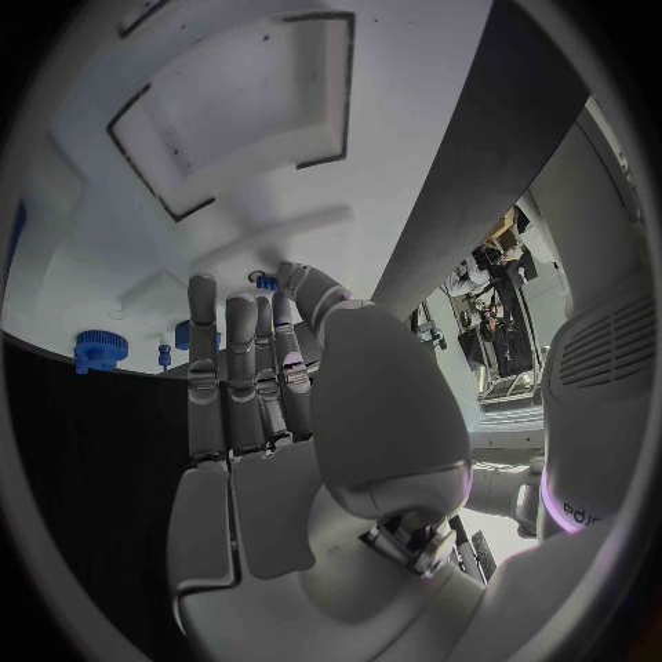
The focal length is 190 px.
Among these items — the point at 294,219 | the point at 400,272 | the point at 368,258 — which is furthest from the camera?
the point at 400,272

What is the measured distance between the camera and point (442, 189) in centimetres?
10.8

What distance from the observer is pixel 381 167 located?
0.08m

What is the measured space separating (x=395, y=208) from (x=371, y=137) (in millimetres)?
55

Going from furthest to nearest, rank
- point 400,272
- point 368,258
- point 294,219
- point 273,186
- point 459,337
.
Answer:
point 459,337 > point 400,272 > point 368,258 > point 294,219 > point 273,186

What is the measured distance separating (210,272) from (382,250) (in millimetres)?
138

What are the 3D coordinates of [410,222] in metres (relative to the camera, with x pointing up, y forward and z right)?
(0.074, 0.139, 0.072)

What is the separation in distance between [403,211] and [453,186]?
0.155 feet

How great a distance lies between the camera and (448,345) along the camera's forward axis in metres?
2.61

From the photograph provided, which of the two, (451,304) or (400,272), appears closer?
(400,272)

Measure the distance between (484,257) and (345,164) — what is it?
7.960 ft

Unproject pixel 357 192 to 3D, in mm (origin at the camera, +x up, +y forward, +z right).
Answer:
(63, 92, 18)

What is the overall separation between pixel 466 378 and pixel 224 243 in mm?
3493

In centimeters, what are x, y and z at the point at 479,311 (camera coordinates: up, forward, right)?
(23.1, 216.9, 225.6)

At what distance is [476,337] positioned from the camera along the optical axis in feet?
7.43

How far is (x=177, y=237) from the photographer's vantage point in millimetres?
72

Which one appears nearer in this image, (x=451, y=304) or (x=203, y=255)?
(x=203, y=255)

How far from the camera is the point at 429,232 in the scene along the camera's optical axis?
0.519ft

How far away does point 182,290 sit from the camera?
0.343 feet

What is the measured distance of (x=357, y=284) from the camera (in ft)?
0.66

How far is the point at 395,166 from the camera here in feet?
0.27

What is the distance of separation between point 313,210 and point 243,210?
0.04 meters

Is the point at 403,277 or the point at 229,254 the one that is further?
the point at 403,277
